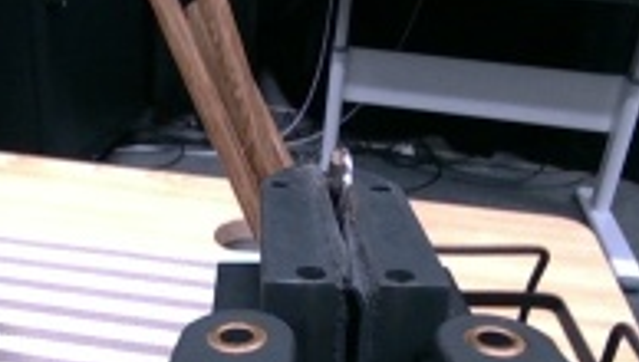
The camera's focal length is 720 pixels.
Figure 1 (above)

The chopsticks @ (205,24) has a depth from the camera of 0.20 meters.
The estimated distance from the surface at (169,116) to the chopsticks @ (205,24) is 2.14 meters.
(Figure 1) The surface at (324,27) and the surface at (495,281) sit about 1.70 meters from each other.
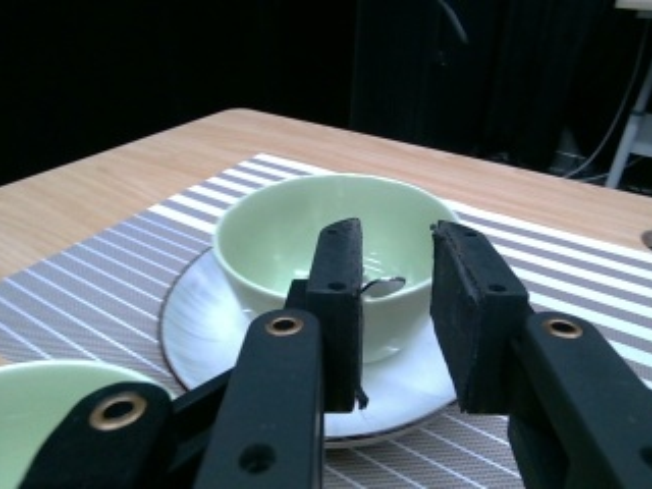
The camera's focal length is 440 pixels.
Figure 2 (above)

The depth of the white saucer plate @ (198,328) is 0.24 meters.
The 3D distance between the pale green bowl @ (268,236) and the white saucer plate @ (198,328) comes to 0.06 meters.
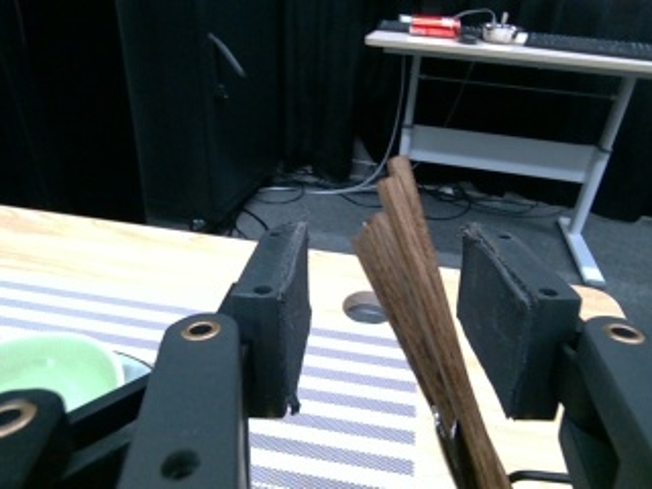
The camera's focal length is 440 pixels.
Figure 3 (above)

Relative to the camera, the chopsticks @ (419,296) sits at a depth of 0.11 meters.
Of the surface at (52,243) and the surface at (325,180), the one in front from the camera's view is the surface at (52,243).
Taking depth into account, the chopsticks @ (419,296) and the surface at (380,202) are 1.93 meters apart.
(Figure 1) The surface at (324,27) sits 2.10 meters from the camera.
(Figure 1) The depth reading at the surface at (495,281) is 0.48 meters.
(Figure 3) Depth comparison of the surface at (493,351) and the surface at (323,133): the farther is the surface at (323,133).
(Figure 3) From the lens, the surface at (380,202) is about 2.01 meters away.
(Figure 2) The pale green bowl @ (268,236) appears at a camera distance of 0.26 meters.
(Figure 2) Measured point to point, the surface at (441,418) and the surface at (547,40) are 1.92 meters apart.
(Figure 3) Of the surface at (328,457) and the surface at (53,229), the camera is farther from the surface at (53,229).
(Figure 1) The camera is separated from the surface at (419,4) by 1.99 meters.
